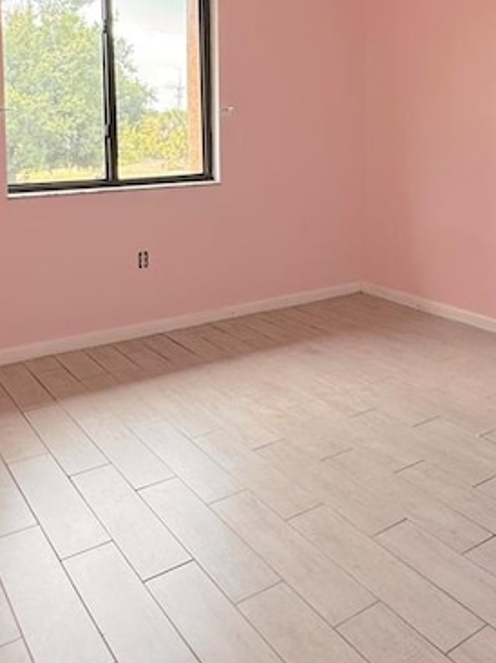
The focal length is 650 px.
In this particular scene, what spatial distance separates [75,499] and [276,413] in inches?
37.4

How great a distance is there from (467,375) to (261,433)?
120 cm

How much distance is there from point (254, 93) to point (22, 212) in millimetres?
1641

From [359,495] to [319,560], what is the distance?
37 cm

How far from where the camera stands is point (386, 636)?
1.89m

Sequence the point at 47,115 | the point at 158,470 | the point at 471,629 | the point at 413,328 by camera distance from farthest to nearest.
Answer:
1. the point at 413,328
2. the point at 47,115
3. the point at 158,470
4. the point at 471,629

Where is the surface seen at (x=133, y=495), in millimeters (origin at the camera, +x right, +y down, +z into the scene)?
(-392, 522, 2513)

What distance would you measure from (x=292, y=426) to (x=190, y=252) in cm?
158

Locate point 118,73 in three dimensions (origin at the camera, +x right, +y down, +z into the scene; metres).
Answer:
(-0.77, -1.53, 3.66)

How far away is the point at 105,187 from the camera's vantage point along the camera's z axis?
3.78 metres

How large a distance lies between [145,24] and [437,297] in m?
2.60

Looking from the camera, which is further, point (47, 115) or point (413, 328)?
point (413, 328)

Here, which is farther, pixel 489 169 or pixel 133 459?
pixel 489 169

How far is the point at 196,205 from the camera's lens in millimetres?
4083

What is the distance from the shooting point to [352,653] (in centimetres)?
185

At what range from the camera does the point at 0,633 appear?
6.40 ft

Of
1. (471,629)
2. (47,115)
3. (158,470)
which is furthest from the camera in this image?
(47,115)

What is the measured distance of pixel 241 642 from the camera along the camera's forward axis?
74.6 inches

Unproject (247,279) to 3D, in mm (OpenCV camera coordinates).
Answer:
(-2, -379, 4439)

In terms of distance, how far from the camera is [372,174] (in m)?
4.71

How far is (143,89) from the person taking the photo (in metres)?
3.78

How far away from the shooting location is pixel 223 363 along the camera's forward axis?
369 cm
